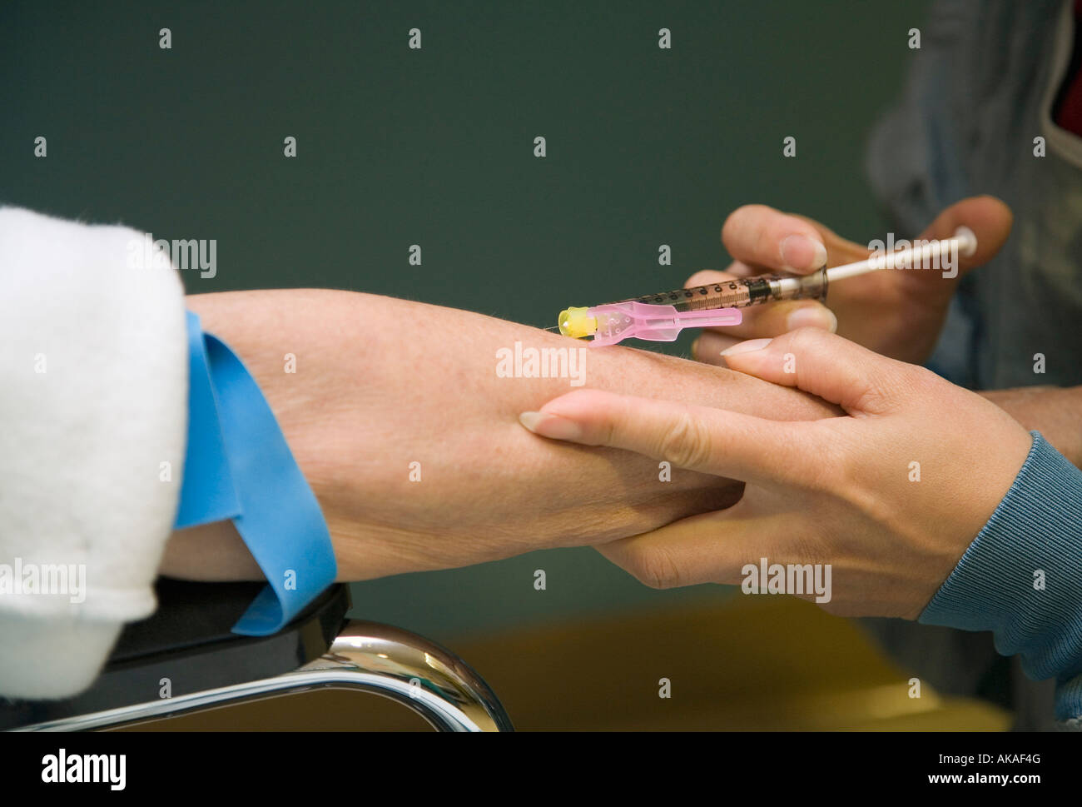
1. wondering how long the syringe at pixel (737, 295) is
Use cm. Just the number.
16.2
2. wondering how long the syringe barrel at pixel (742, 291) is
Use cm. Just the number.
8.4
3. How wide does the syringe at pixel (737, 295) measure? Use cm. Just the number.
1.8
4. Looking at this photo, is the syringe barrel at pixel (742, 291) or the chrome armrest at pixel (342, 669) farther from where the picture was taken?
syringe barrel
